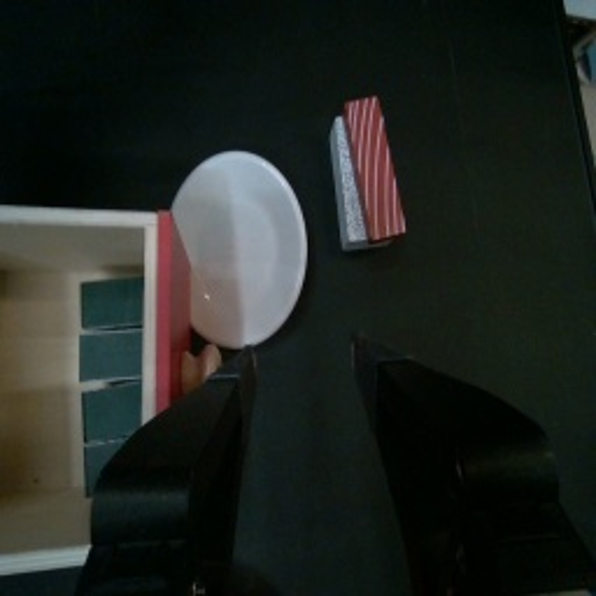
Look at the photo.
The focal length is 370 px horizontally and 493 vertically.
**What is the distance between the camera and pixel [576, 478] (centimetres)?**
roughly 28.5 centimetres

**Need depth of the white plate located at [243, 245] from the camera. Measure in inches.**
roughly 10.5 inches

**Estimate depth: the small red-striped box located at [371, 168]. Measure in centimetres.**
roughly 25.3 centimetres

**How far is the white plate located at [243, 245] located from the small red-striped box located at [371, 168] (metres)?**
roughly 0.100 metres

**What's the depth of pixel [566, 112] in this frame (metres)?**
roughly 0.315 metres

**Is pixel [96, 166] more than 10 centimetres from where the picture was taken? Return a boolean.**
true

